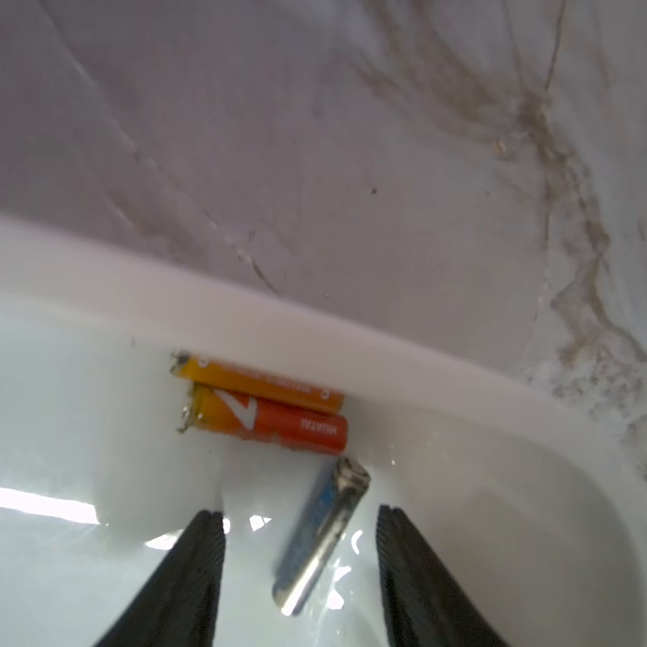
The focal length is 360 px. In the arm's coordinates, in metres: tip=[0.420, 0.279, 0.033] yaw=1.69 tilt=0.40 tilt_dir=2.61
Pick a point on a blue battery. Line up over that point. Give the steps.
Blue battery: at (322, 537)
Where the gripper would land: (295, 501)
Error right in the image ≈ 0.008 m
Error up in the image ≈ -0.011 m
Image right, in the arm's axes = (cos(yaw), sin(yaw)) = (cos(1.69), sin(1.69)) = (-0.119, 0.993)
Image up, in the arm's axes = (-sin(yaw), cos(yaw)) = (-0.993, -0.119)
Move = error right * image right + error up * image up = 0.008 * (-0.119, 0.993) + (-0.011) * (-0.993, -0.119) = (0.010, 0.009) m
Goal = tip + move = (0.420, 0.279) + (0.010, 0.009) = (0.430, 0.288) m
Distance to move = sqrt(0.010^2 + 0.009^2) = 0.013 m
Lined up before moving (within 0.02 m)? 0.013 < 0.02, so yes
